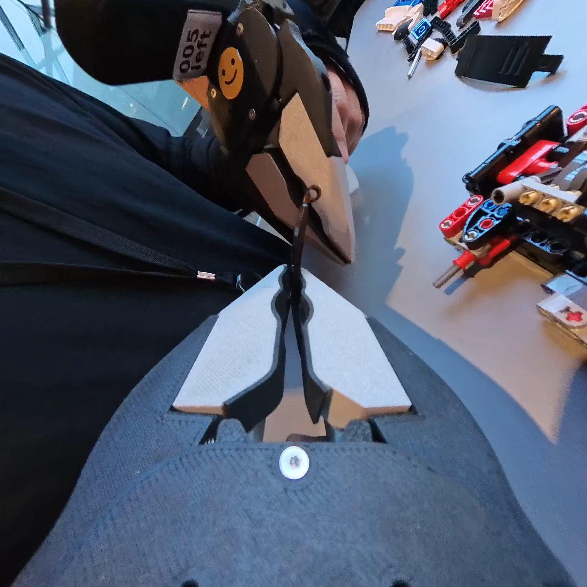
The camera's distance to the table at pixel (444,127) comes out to 20.4 centimeters.
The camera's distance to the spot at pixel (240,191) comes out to 33.3 centimeters.
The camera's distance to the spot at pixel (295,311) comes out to 13.8 centimeters.
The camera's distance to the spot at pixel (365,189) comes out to 25.0 centimeters.
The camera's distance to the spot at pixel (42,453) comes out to 14.4 centimeters.
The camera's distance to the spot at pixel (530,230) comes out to 11.0 centimeters.
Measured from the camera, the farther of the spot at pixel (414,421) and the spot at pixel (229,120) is the spot at pixel (229,120).
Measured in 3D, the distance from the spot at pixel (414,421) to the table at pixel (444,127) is 24.1 centimeters.
